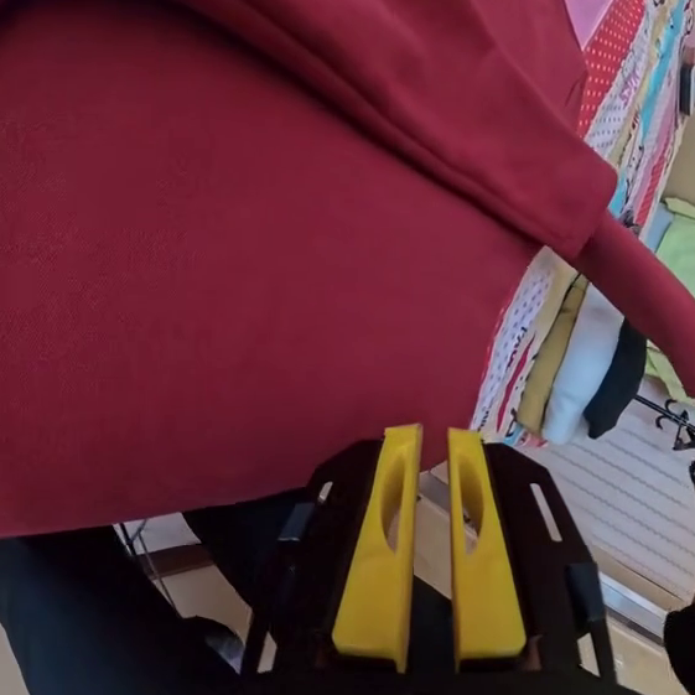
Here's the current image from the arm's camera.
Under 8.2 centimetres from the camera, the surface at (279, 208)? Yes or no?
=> No.
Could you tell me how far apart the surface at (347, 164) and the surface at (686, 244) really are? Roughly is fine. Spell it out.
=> Two hundred forty-four centimetres.
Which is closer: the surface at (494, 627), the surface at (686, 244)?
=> The surface at (494, 627).
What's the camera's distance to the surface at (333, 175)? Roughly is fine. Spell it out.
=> Nineteen centimetres.
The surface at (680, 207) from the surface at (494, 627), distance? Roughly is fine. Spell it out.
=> Two hundred sixty-five centimetres.
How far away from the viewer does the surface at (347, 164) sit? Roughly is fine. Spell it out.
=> Nineteen centimetres.
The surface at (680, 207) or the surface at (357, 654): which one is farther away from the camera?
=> The surface at (680, 207).
